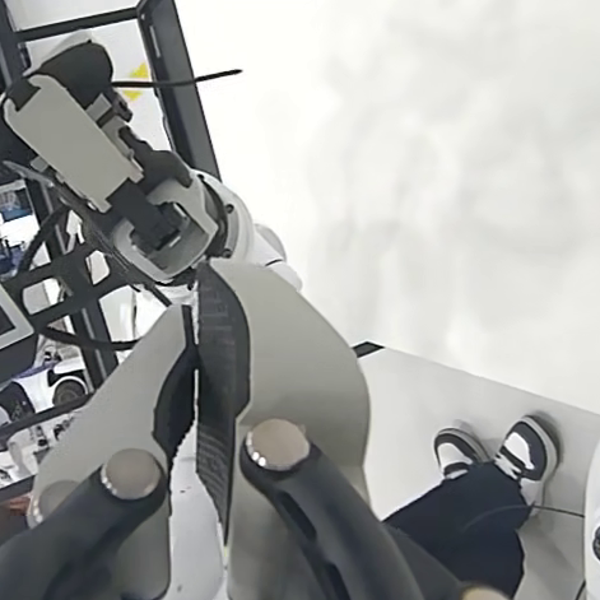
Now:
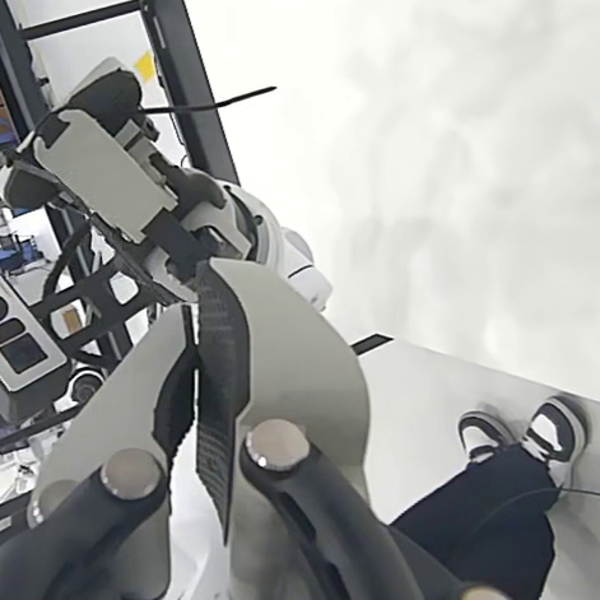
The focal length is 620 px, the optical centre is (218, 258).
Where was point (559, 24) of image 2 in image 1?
[520, 31]
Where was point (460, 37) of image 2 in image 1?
[430, 43]
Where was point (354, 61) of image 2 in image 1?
[332, 66]
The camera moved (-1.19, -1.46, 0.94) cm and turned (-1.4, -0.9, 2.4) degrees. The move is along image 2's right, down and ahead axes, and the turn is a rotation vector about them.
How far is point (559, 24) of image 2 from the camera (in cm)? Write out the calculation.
Same point in image 1: (520, 31)
Lens distortion: too large to triangulate
Depth ≈ 27.6 cm
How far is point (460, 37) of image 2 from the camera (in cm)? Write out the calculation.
Same point in image 1: (430, 43)
Lens distortion: too large to triangulate
Depth ≈ 33.2 cm
